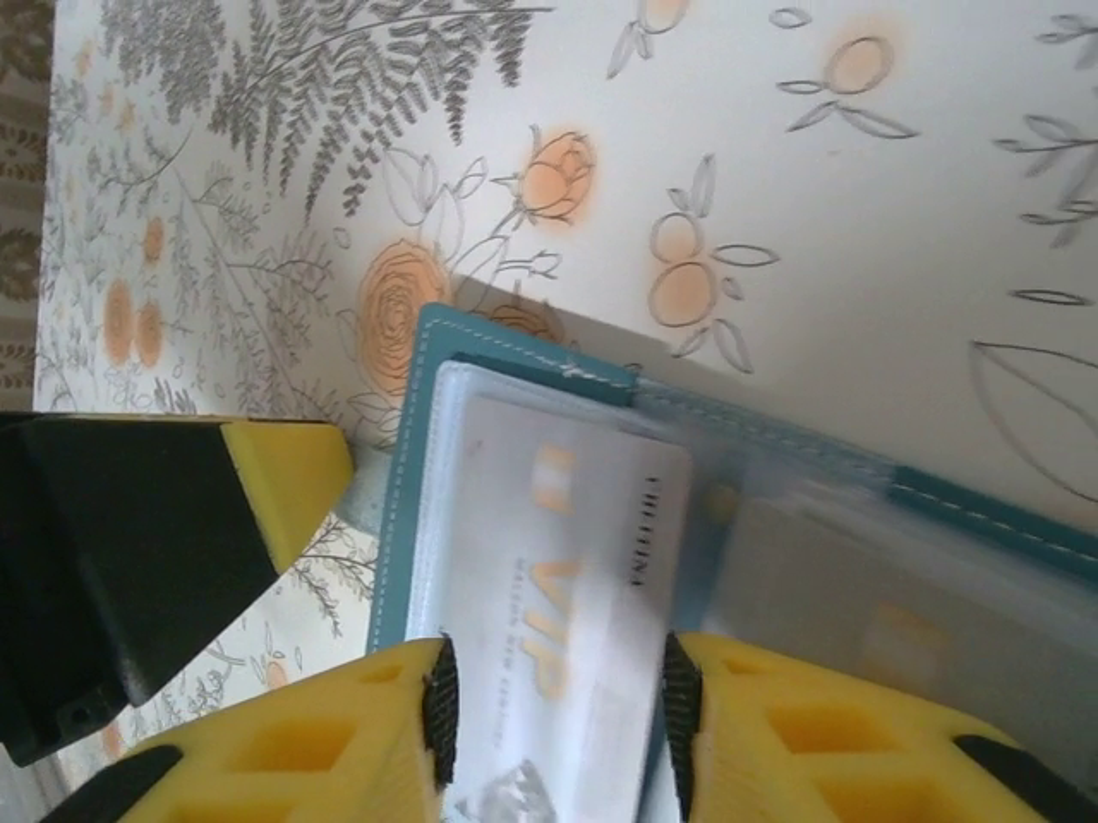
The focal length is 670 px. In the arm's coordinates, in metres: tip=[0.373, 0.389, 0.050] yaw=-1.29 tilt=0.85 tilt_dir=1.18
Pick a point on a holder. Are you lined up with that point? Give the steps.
Holder: pixel (404, 499)
Spot straight below the gripper: (640, 634)
Gap right in the picture ~ -0.064 m
Gap up in the picture ~ 0.019 m
Picture right, in the arm's axes = (cos(yaw), sin(yaw)) = (cos(-1.29), sin(-1.29)) = (0.277, -0.961)
Picture up, in the arm's axes = (-sin(yaw), cos(yaw)) = (0.961, 0.277)
Move = gap right * picture right + gap up * picture up = -0.064 * (0.277, -0.961) + 0.019 * (0.961, 0.277) = (0.001, 0.067) m
New position = tip + move = (0.373, 0.389) + (0.001, 0.067) = (0.374, 0.456) m
Distance to move = sqrt(0.001**2 + 0.067**2) = 0.067 m
Lined up (within 0.02 m)? 0.067 >= 0.02, so no
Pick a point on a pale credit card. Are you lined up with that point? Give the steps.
Pale credit card: pixel (567, 547)
Spot straight below the gripper: (640, 634)
Gap right in the picture ~ -0.014 m
Gap up in the picture ~ 0.012 m
Picture right, in the arm's axes = (cos(yaw), sin(yaw)) = (cos(-1.29), sin(-1.29)) = (0.277, -0.961)
Picture up, in the arm's axes = (-sin(yaw), cos(yaw)) = (0.961, 0.277)
Move = gap right * picture right + gap up * picture up = -0.014 * (0.277, -0.961) + 0.012 * (0.961, 0.277) = (0.008, 0.017) m
New position = tip + move = (0.373, 0.389) + (0.008, 0.017) = (0.381, 0.406) m
Distance to move = sqrt(0.008**2 + 0.017**2) = 0.019 m
Lined up (within 0.02 m)? 0.019 < 0.02, so yes
